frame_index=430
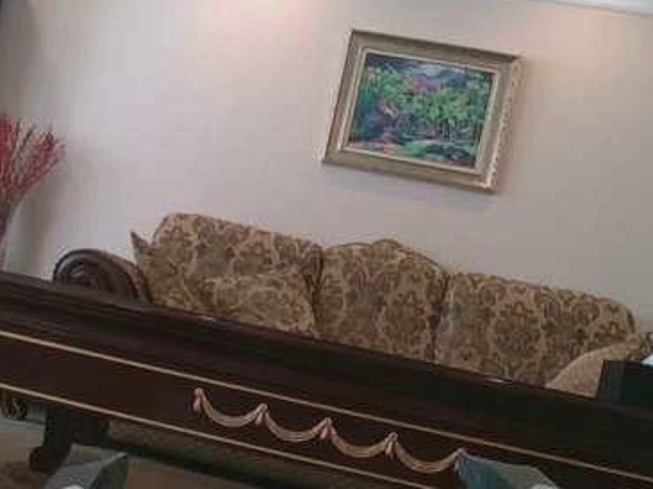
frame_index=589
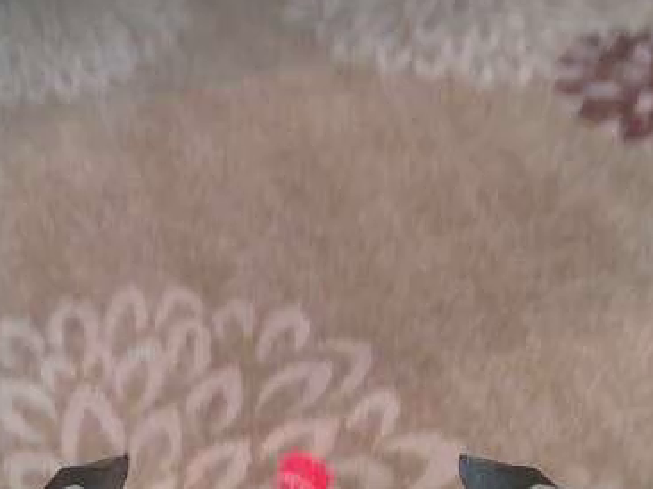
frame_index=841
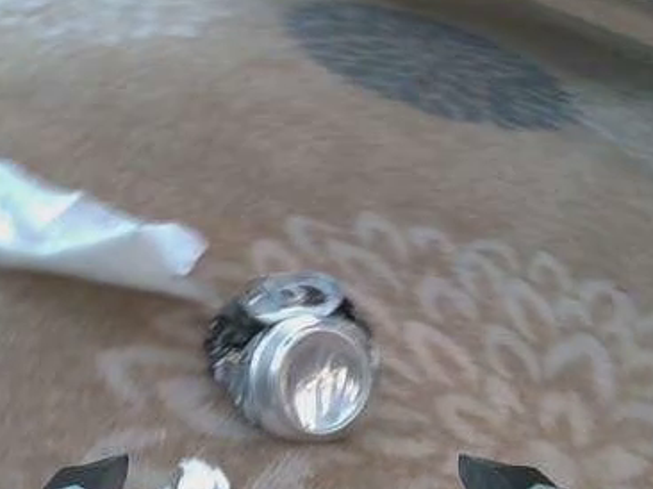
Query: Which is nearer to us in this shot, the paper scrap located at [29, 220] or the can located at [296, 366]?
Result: can
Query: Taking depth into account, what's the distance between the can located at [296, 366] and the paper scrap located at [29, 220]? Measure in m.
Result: 0.19
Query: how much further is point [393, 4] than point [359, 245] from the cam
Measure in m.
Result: 0.58
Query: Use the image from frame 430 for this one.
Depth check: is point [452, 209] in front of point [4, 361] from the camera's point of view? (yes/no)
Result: No.
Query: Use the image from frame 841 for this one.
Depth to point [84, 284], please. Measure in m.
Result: 0.37
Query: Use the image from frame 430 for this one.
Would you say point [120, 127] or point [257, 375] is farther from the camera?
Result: point [120, 127]
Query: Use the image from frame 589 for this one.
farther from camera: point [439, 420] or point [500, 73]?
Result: point [500, 73]
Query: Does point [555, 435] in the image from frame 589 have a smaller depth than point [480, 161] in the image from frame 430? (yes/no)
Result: Yes.
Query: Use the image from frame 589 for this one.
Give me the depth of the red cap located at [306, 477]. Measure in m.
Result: 0.42
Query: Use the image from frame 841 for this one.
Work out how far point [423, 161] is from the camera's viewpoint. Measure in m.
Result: 0.63
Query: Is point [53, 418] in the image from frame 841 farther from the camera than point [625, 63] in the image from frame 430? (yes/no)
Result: No.
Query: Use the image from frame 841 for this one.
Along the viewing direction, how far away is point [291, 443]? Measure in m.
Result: 0.32
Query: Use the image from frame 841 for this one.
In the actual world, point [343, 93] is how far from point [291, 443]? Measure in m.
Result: 0.46
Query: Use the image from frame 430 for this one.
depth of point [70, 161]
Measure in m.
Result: 3.43
